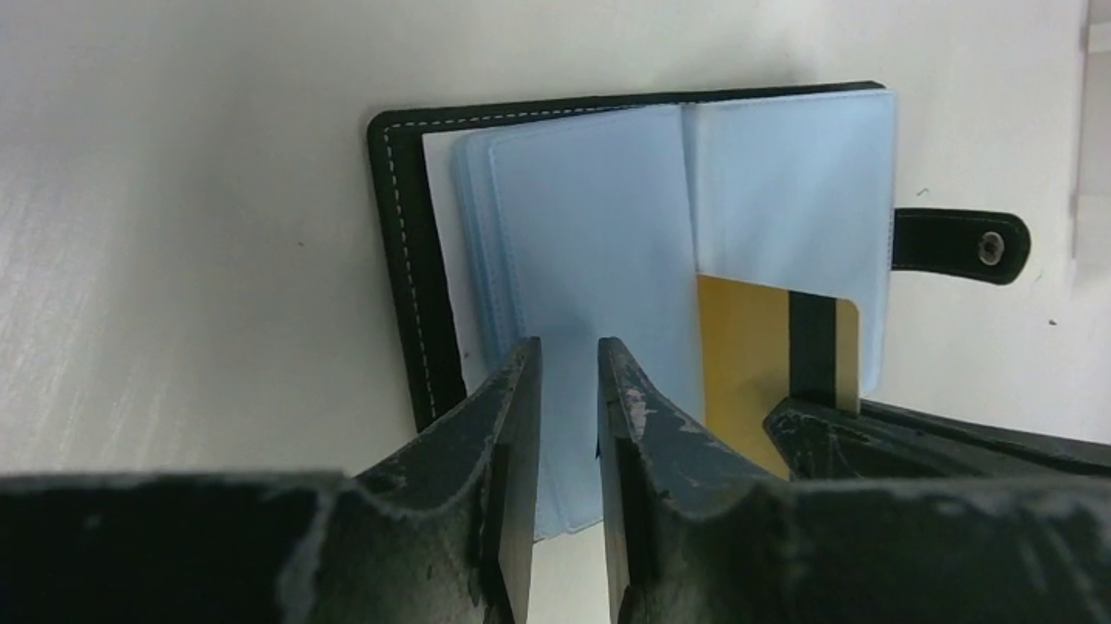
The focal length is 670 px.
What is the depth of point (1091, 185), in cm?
36.3
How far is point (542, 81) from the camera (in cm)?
15.8
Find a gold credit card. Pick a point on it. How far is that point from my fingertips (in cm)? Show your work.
Where the fingertips would meet: at (568, 352), depth ≈ 14.9 cm
Gold credit card: at (746, 316), depth ≈ 16.7 cm
Ahead = object depth − fingertip depth = 16.7 − 14.9 = 1.8 cm
Right of the fingertips ≈ 4.4 cm
Down from the fingertips ≈ -0.7 cm
Straight-line distance = √(ahead² + right² + down²) = √(1.8² + 4.4² + (-0.7)²) = 4.8 cm
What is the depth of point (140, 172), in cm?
11.3
